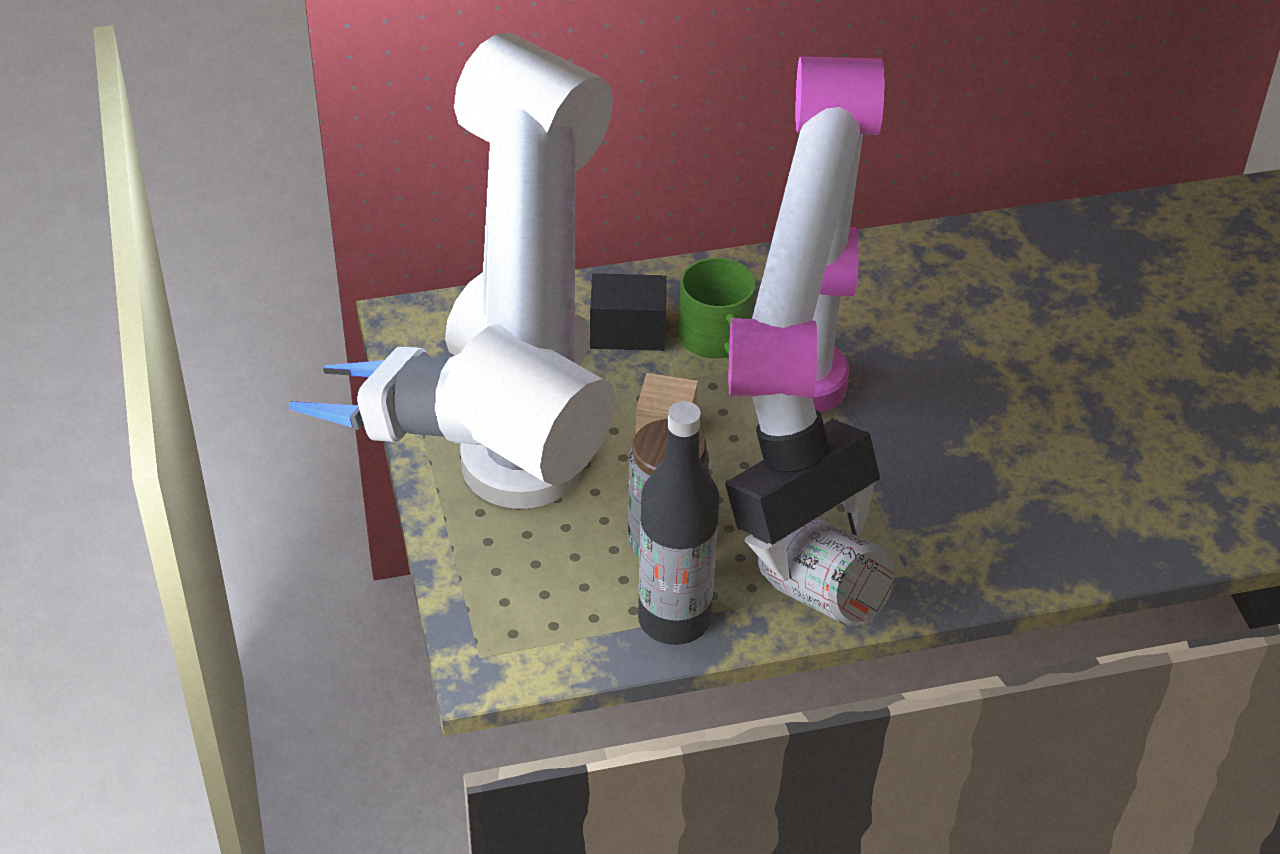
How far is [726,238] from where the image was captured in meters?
2.721

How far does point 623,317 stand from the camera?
2361 millimetres

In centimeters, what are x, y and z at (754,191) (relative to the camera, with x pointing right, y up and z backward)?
(14.9, 30.7, -267.3)

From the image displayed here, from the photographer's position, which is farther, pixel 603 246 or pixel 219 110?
pixel 219 110

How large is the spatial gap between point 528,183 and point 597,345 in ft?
1.853

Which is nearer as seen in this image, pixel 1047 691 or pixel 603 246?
pixel 1047 691

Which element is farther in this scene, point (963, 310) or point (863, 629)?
point (963, 310)

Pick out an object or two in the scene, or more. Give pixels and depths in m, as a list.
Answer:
- box (628, 312): 2.355 m
- jar (835, 573): 2.008 m

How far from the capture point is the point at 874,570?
2.031 meters

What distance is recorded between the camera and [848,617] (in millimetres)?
2027

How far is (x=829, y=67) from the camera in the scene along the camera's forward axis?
1998 millimetres

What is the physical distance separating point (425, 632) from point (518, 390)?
472 millimetres

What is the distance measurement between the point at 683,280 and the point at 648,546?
46.5 centimetres

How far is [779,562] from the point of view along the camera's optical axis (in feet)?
6.654

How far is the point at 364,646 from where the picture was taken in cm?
296.2

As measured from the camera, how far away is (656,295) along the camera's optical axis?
2368 mm

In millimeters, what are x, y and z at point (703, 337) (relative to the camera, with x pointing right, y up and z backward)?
(73, 103, -2371)

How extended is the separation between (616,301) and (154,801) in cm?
99.6
